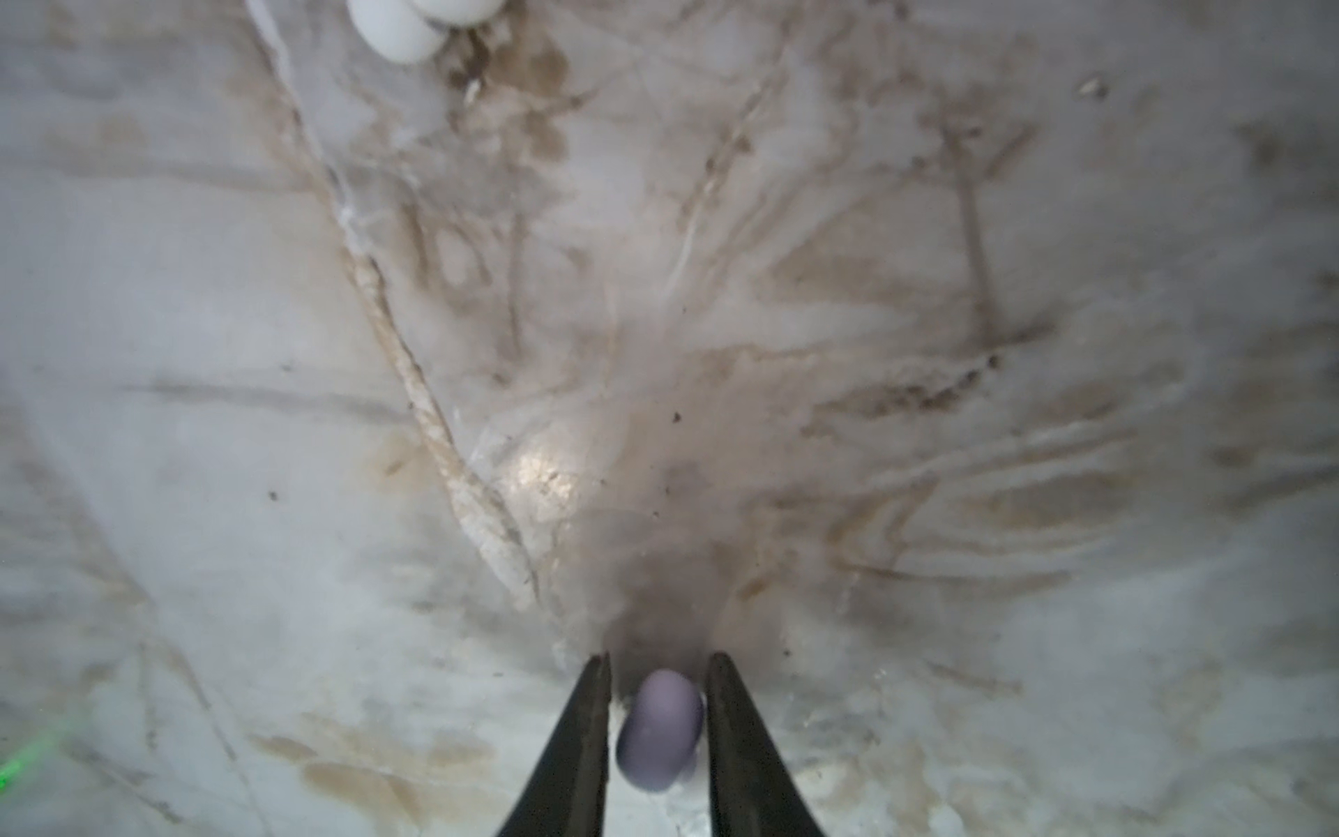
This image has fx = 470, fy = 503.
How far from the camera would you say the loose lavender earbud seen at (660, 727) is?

I'd say 86 mm.

